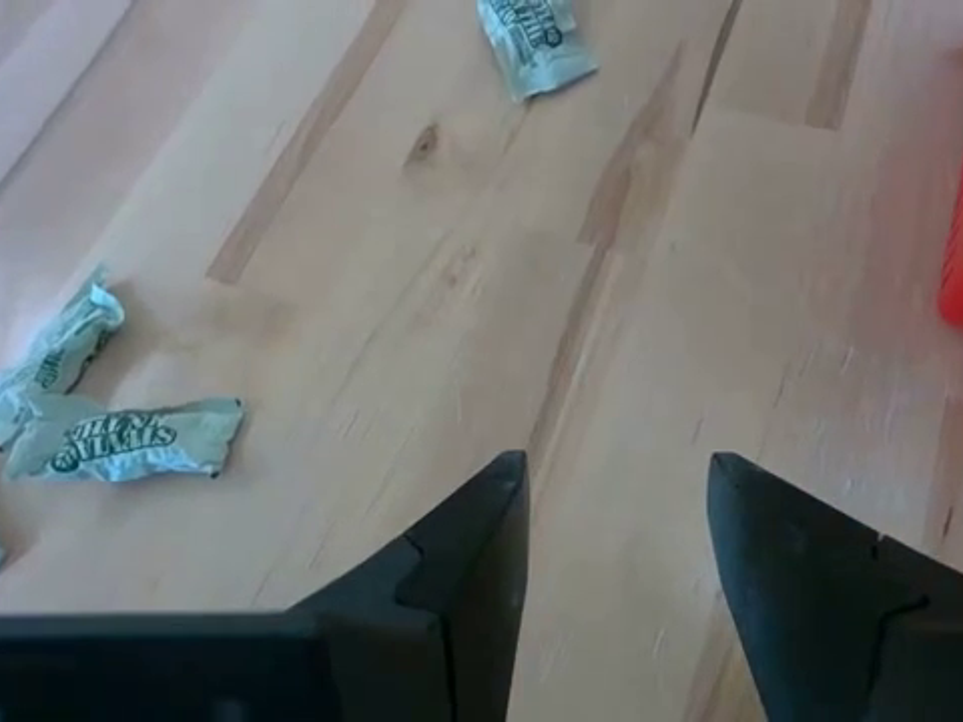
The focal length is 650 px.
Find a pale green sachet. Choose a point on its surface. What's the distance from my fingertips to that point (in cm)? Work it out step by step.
Where the fingertips would meet: pixel (621, 482), depth ≈ 11.0 cm
Pale green sachet: pixel (81, 442), depth ≈ 17.2 cm
Ahead = object depth - fingertip depth = 17.2 - 11.0 = 6.2 cm
Right of the fingertips ≈ -13.8 cm
Down from the fingertips ≈ 0.1 cm
Total distance = √(ahead² + right² + down²) = √(6.2² + (-13.8)² + 0.1²) = 15.1 cm
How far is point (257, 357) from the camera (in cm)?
18.9
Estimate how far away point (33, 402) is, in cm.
18.4
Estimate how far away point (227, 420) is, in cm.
18.1
